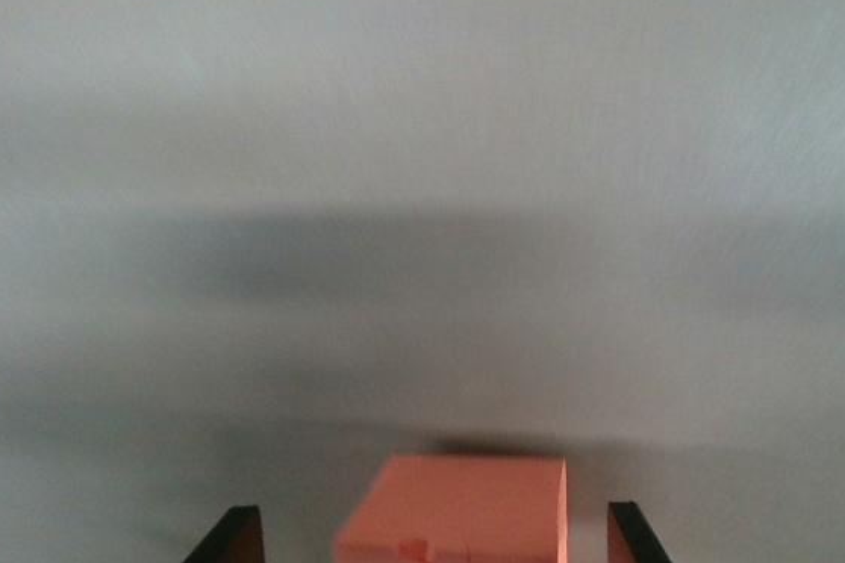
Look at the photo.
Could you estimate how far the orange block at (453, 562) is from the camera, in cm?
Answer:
Its depth is about 14.1 cm.
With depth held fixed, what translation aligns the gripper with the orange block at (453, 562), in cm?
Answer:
Go 0.5 cm right and 0.1 cm down.
